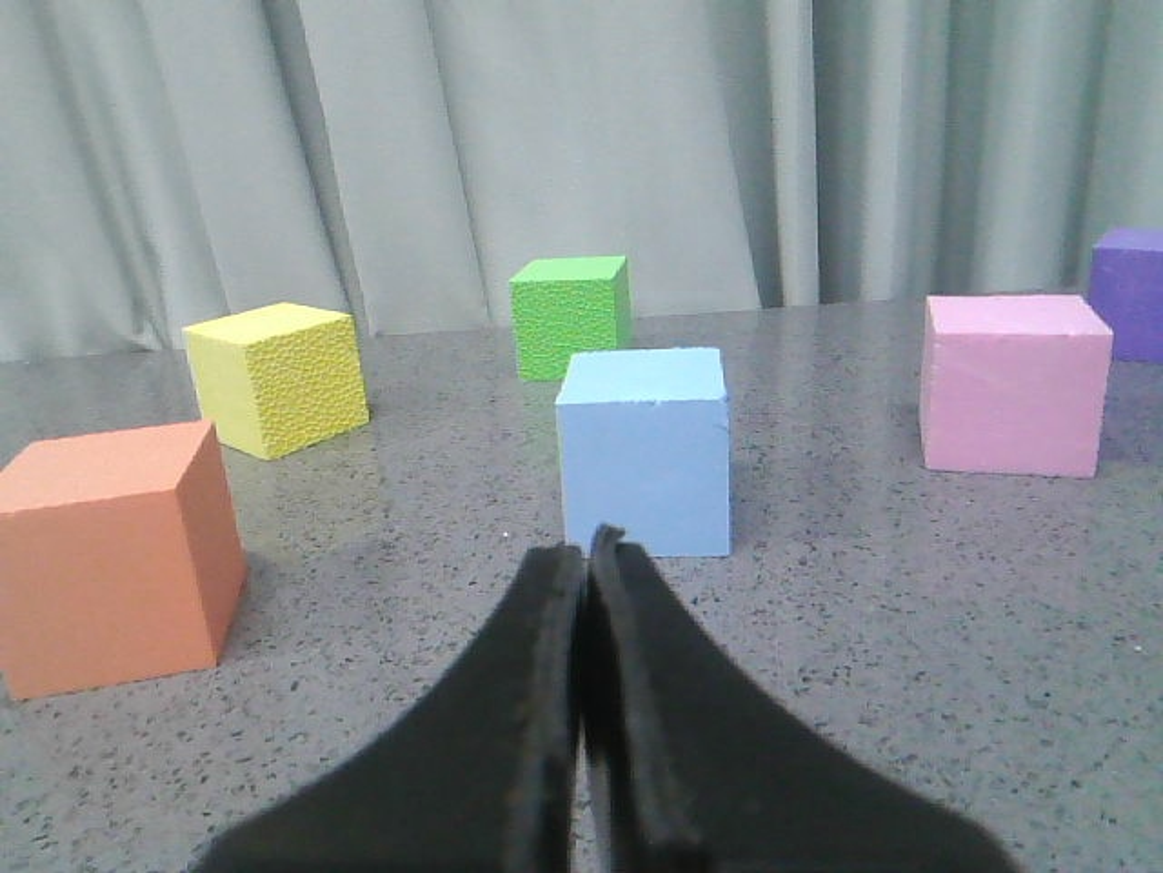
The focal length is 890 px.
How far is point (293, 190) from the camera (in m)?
0.620
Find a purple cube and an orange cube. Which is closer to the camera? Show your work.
Purple cube: at (1129, 253), depth ~ 46.5 cm
Orange cube: at (122, 562), depth ~ 26.5 cm
Comparison: 26.5 < 46.5
Closer to the camera: orange cube
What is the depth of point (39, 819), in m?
0.226
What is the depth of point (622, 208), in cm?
62.6
